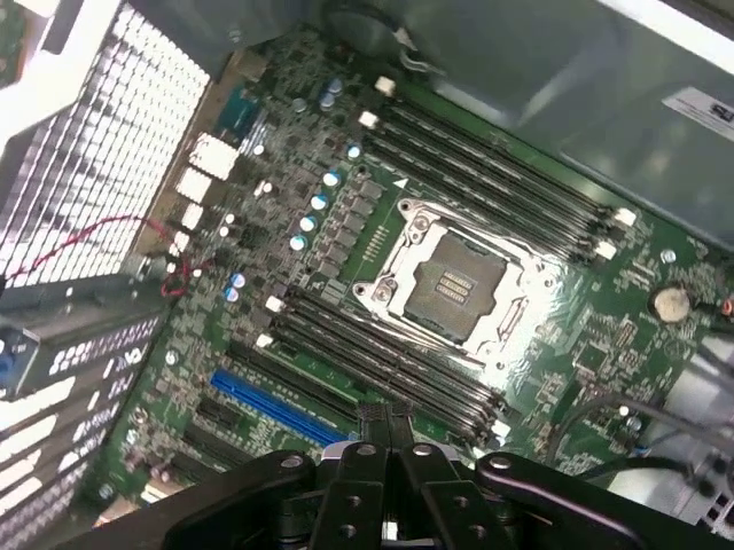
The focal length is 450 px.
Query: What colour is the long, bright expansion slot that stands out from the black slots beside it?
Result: Blue
Query: Is the camera closer to the surface at <366, 57> than to the surface at <118, 79>? (yes/no)
Result: No.
Query: Depth-wise, which is further back, the surface at <662, 50> or the surface at <83, 416>?
Result: The surface at <83, 416>.
Query: Tell me how far into the scene the socket at <459, 281> sits, measured from the camera. Use meters. Roughly is fine.
Result: 0.26 meters.
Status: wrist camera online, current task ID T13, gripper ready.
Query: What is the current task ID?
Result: The task ID is T13.
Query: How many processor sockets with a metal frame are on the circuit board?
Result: One
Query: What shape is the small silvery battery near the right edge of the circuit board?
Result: It is round and flat.
